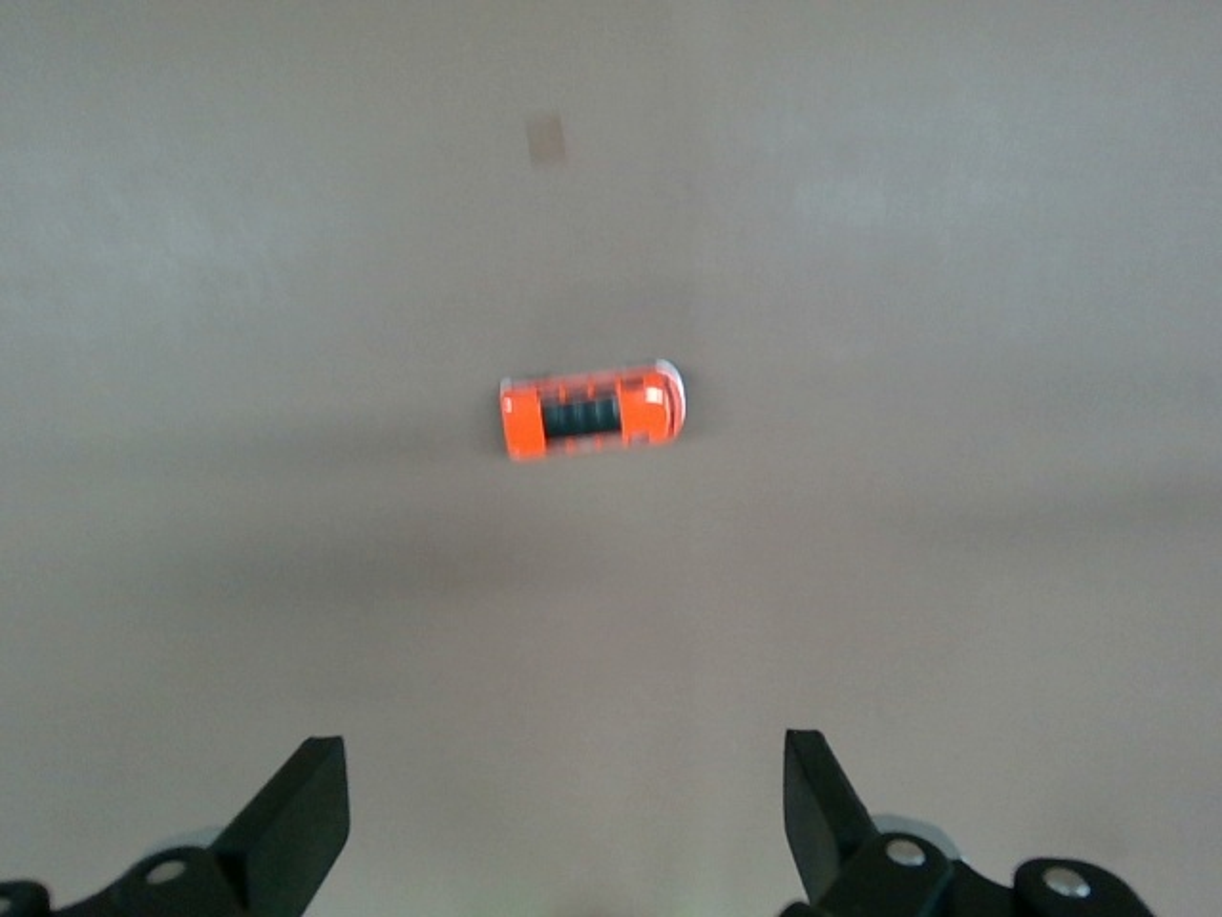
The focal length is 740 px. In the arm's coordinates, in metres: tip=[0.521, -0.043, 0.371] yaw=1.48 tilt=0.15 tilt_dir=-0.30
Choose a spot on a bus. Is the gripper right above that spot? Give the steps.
Bus: at (590, 409)
Spot straight below the gripper: (616, 441)
Gap right in the image ≈ -0.016 m
Gap up in the image ≈ 0.022 m
Image right, in the arm's axes = (cos(yaw), sin(yaw)) = (cos(1.48), sin(1.48)) = (0.091, 0.996)
Image up, in the arm's axes = (-sin(yaw), cos(yaw)) = (-0.996, 0.091)
Move = gap right × image right + gap up × image up = -0.016 × (0.091, 0.996) + 0.022 × (-0.996, 0.091) = (-0.023, -0.014) m
Target = tip + move = (0.521, -0.043) + (-0.023, -0.014) = (0.498, -0.057) m
Length of the move = √((-0.023)² + (-0.014)²) = 0.027 m
Lined up (within 0.02 m)? 0.027 ≥ 0.02, so no
